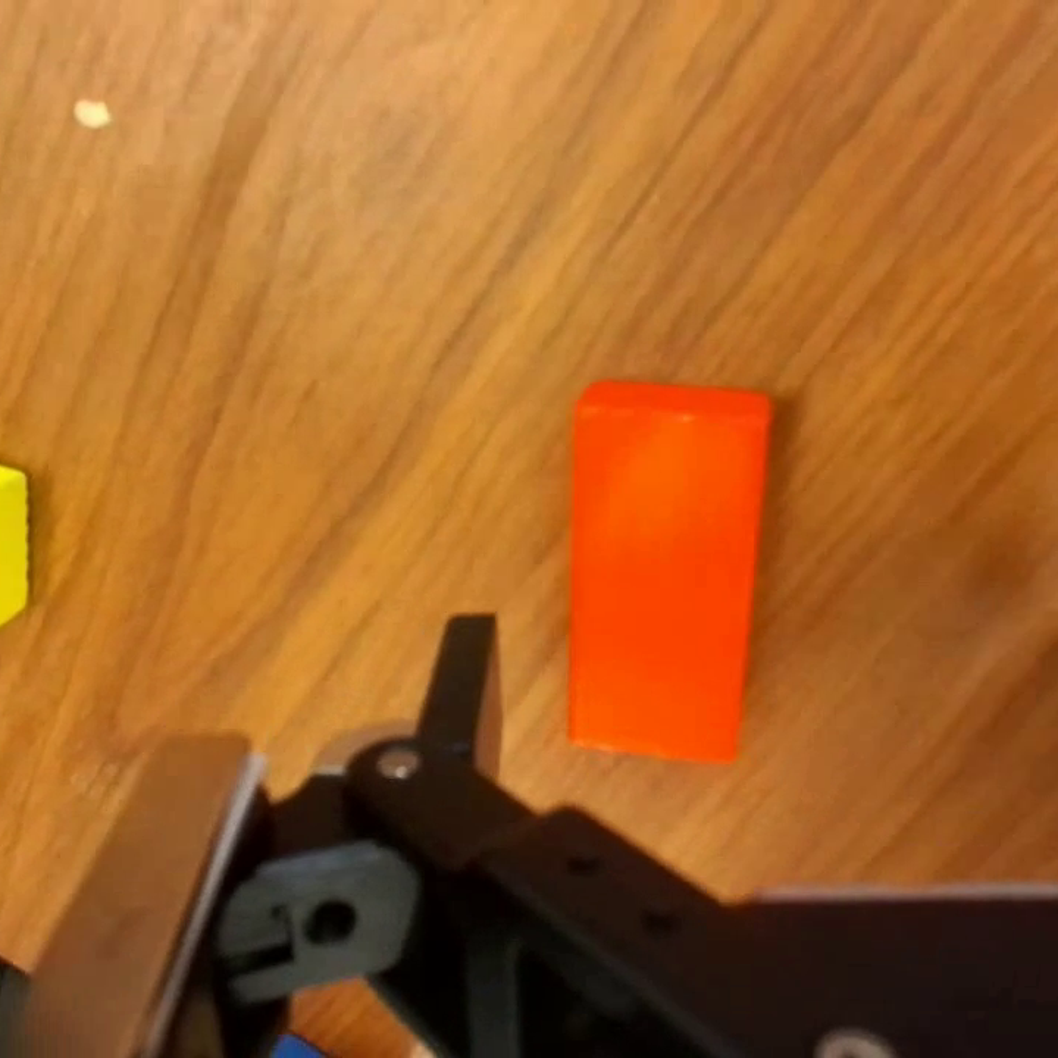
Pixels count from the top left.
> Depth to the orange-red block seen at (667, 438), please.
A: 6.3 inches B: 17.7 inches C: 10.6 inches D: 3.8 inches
A
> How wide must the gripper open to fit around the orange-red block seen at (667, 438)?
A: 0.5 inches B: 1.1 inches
B
